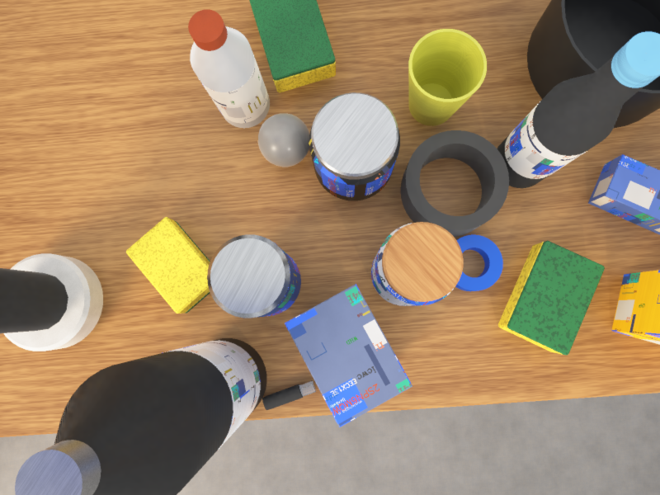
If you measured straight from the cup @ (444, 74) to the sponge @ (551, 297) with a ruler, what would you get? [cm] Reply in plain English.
26.3 cm

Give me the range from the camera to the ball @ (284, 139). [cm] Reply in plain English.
49.1 cm or so.

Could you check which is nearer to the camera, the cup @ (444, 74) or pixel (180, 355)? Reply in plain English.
It looks like pixel (180, 355) is nearer.

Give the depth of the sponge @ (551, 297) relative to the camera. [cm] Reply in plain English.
Around 48.1 cm.

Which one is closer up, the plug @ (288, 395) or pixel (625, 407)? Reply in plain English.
Pretty sure it's the plug @ (288, 395).

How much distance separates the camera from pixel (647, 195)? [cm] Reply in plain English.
Close to 48.9 cm.

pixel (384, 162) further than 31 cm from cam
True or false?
true

